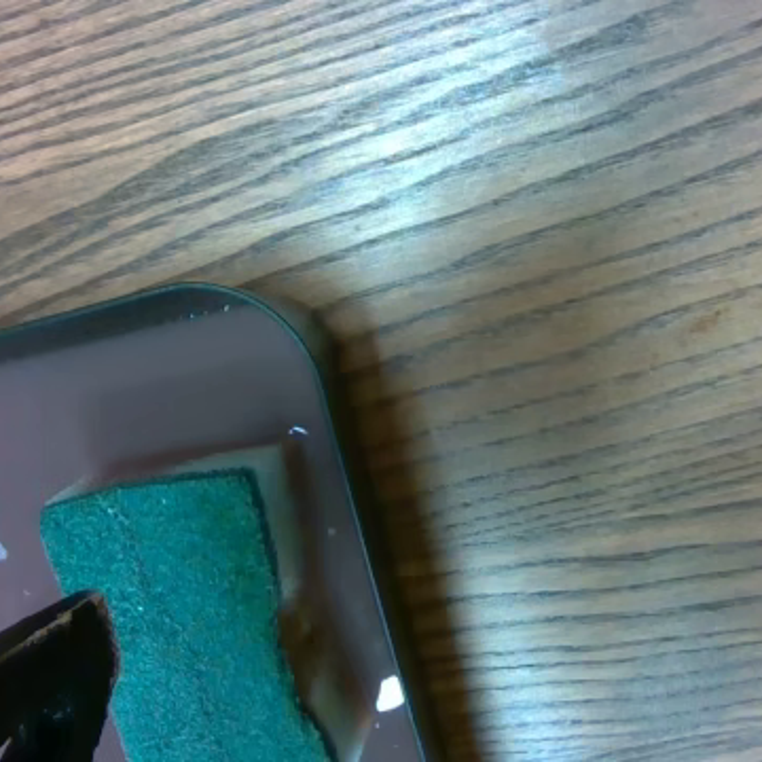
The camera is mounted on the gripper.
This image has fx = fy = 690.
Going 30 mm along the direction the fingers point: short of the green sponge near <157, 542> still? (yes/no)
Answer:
yes
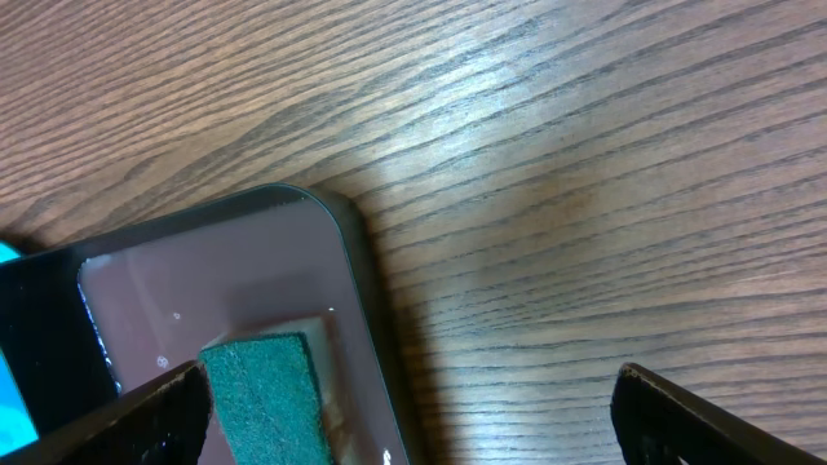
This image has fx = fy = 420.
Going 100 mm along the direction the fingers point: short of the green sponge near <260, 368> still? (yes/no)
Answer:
no
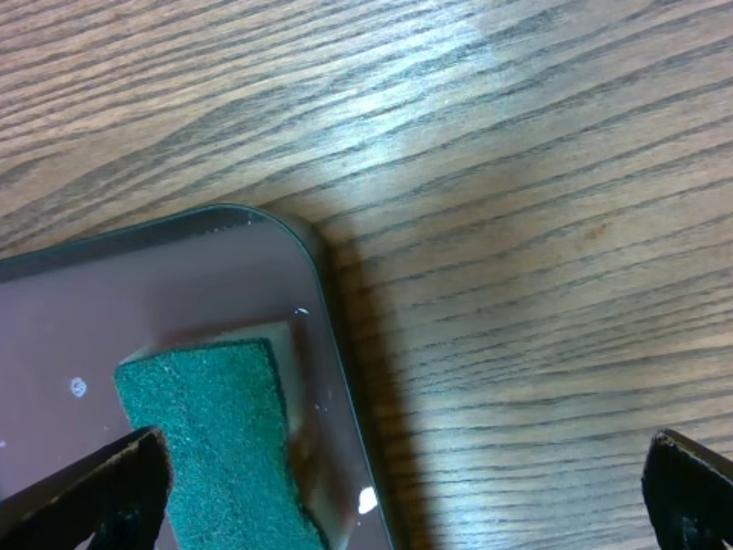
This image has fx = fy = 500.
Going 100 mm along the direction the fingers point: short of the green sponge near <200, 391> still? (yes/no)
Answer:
no
